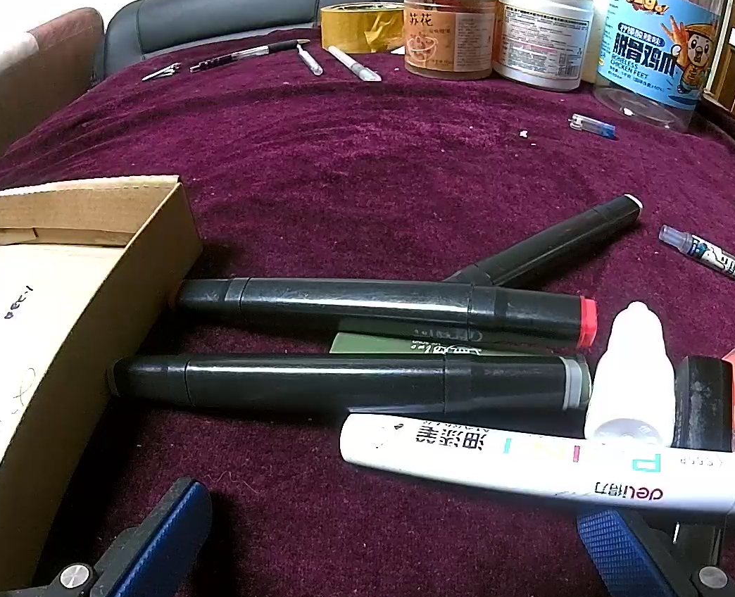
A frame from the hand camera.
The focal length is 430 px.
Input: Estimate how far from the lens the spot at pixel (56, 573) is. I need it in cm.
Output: ~8.6 centimeters
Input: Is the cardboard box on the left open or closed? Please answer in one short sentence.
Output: The cardboard box is open.
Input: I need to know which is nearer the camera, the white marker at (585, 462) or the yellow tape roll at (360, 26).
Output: The white marker
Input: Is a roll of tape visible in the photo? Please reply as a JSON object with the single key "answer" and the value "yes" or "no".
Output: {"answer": "yes"}
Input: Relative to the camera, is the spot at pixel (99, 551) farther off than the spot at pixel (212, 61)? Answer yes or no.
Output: No
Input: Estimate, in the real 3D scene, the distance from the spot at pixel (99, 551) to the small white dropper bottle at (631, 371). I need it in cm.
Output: ~16.2 centimeters
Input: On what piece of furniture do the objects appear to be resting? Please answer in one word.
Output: Table
